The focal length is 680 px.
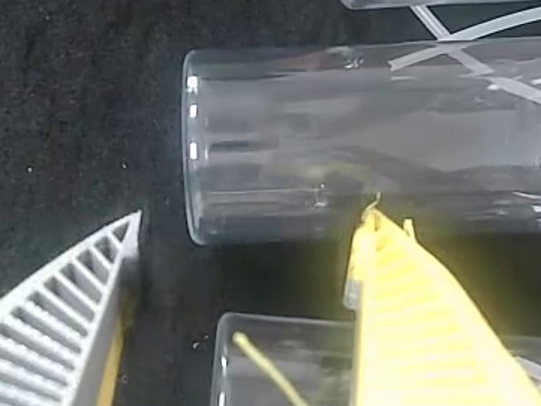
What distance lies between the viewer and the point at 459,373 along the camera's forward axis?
0.316ft

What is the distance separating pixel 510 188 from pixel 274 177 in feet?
0.16

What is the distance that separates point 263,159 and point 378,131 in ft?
0.08

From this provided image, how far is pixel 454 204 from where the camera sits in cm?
14.7

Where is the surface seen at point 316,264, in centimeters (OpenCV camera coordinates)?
(1.1, 1.5, 17.0)

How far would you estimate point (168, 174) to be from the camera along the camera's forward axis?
0.571 ft

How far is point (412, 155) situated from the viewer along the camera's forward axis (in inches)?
5.59

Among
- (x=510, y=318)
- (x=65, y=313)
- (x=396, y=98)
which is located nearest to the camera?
(x=65, y=313)

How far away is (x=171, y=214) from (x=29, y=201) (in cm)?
3.7

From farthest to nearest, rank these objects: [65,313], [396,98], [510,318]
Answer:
[510,318] → [396,98] → [65,313]

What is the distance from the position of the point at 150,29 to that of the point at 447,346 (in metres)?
0.12

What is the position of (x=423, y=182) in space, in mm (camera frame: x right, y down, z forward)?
(31, -4, 144)

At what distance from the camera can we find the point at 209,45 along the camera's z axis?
0.596ft

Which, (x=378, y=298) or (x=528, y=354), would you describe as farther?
(x=528, y=354)

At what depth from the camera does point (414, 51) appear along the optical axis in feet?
0.49

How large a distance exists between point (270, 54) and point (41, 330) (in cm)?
8.1

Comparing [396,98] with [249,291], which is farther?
[249,291]

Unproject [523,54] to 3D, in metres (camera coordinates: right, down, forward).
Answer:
(0.054, -0.032, 0.148)

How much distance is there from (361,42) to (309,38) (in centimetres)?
1.4

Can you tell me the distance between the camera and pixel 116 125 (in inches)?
6.95

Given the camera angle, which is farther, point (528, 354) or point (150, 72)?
point (150, 72)

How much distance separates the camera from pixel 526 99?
143 mm

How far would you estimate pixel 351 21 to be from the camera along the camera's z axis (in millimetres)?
183
